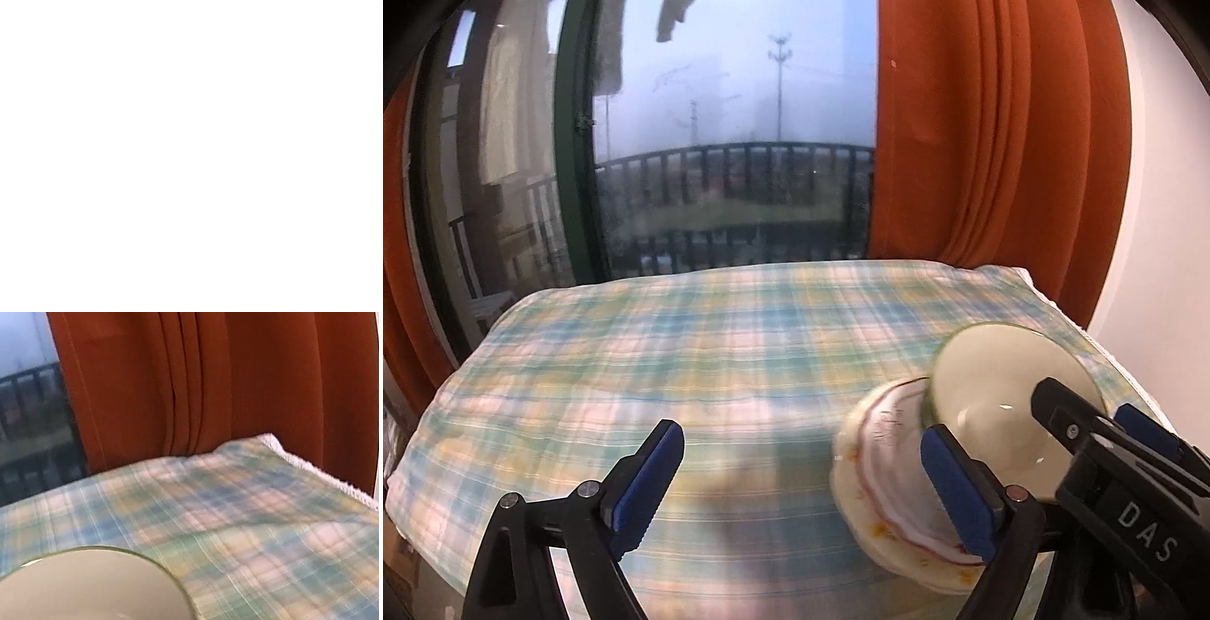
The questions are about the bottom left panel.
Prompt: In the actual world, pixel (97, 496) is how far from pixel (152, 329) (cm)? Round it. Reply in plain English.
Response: A string stretched from pixel (97, 496) to pixel (152, 329) would measure 31cm.

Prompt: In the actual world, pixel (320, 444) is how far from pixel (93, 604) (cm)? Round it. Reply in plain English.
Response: A string stretched from pixel (320, 444) to pixel (93, 604) would measure 66cm.

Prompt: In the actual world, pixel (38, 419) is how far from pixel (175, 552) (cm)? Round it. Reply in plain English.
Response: A string stretched from pixel (38, 419) to pixel (175, 552) would measure 51cm.

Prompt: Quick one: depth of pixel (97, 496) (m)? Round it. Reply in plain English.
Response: Pixel (97, 496) sits 0.56m from the camera.

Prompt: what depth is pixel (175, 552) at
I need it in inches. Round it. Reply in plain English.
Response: The estimated depth of pixel (175, 552) from the camera is 15in.

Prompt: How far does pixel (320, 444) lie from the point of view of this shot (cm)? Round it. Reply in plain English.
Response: In camera coordinates, pixel (320, 444) has a depth of 70cm.

